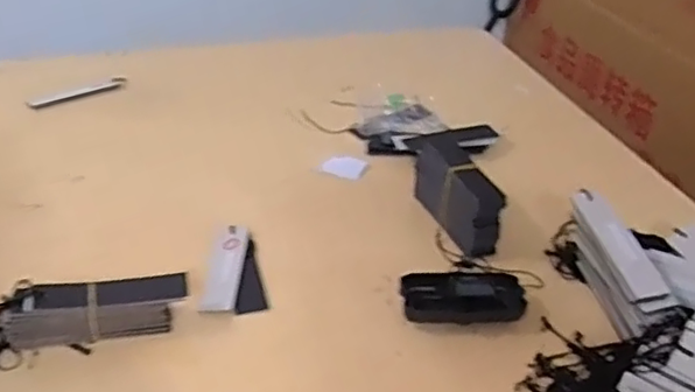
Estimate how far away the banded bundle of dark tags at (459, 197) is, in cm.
74.3
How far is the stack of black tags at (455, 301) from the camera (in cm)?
63.7
